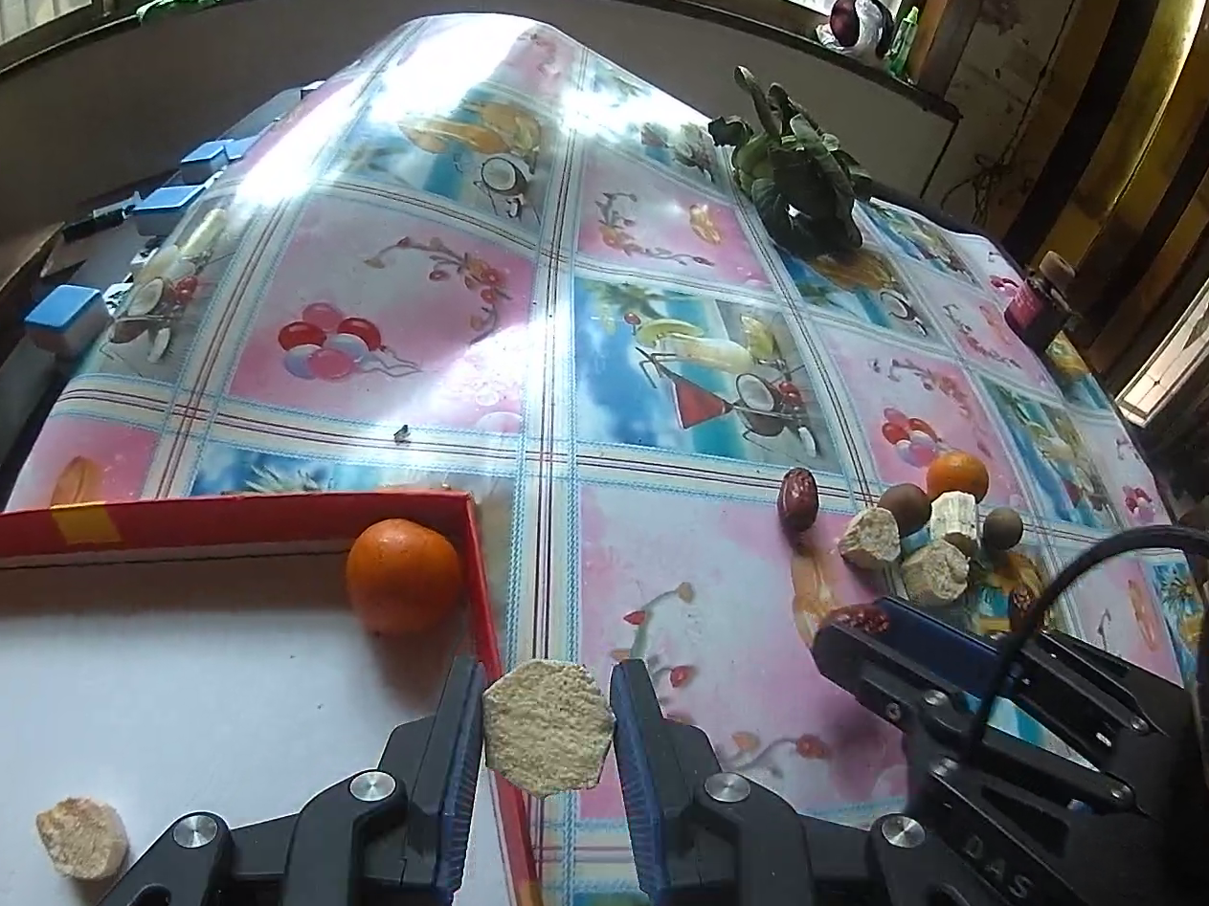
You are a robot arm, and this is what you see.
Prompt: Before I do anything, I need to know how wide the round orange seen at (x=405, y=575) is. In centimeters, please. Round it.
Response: 3 cm

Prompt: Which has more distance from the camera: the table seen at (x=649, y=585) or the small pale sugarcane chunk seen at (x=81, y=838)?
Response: the table

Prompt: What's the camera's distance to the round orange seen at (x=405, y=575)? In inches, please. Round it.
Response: 6 in

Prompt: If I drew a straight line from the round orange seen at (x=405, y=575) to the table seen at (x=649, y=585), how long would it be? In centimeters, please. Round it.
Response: 9 cm

